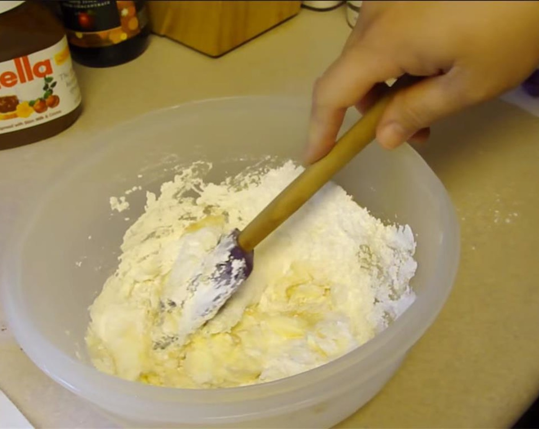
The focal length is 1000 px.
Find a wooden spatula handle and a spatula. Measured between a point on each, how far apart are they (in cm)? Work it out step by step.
Wooden spatula handle: pixel (318, 172), depth ≈ 54.4 cm
Spatula: pixel (268, 220), depth ≈ 56.9 cm
Gap across the image ≈ 3.8 cm
Depth gap = 56.9 - 54.4 = 2.5 cm
Straight-line distance = √(gap across the image² + depth gap²) = √(3.8² + 2.5²) = 4.5 cm
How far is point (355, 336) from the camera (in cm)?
56.9
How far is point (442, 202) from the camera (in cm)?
54.7
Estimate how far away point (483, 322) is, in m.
0.566
